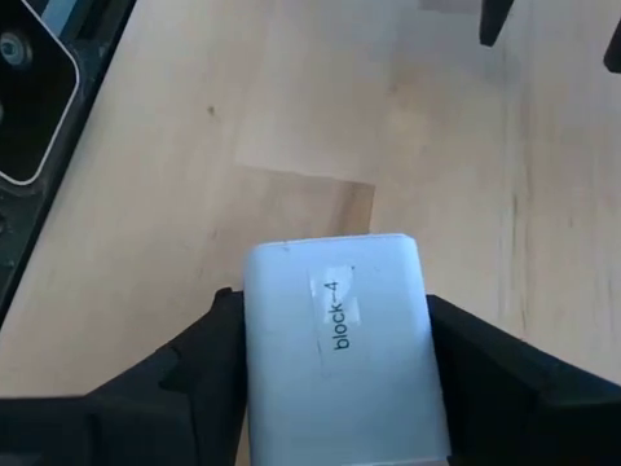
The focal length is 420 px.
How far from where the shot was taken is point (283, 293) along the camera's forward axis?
103mm

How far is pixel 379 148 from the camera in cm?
11.4

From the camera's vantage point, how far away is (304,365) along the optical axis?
0.097 m

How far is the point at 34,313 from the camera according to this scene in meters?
0.101

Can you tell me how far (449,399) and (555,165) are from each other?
69 mm

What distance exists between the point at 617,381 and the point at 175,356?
95mm

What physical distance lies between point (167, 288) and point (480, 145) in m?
0.090

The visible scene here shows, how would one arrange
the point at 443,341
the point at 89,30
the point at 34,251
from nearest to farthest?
the point at 443,341
the point at 34,251
the point at 89,30

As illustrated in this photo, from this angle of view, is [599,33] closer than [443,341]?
No

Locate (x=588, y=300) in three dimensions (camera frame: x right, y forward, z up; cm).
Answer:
(6.5, 10.0, -1.6)

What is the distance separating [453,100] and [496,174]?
0.081 ft

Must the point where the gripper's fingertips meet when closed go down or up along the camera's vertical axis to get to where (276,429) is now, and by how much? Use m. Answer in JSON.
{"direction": "down", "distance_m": 0.024}

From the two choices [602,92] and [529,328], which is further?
[602,92]

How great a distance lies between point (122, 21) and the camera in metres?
0.130

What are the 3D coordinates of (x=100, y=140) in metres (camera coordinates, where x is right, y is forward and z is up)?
(-0.060, 0.117, 0.026)

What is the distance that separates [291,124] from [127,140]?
4.7cm

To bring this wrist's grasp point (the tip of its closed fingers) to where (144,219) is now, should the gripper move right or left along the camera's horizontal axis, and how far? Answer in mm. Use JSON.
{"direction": "left", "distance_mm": 51}

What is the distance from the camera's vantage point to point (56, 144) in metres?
0.113

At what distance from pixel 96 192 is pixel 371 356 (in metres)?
0.084

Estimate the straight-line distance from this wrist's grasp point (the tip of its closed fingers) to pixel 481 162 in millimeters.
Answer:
54

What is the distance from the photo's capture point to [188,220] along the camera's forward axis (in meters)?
0.108

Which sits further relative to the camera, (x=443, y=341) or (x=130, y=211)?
(x=130, y=211)

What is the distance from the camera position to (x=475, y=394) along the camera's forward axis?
0.240 ft

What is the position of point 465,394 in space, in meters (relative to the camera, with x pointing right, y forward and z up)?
(0.028, 0.076, -0.029)

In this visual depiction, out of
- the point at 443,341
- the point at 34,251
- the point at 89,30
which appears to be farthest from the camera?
the point at 89,30

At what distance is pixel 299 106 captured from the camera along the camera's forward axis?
119mm

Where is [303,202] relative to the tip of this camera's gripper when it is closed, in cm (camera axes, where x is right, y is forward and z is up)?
(-0.9, 0.0, 2.7)
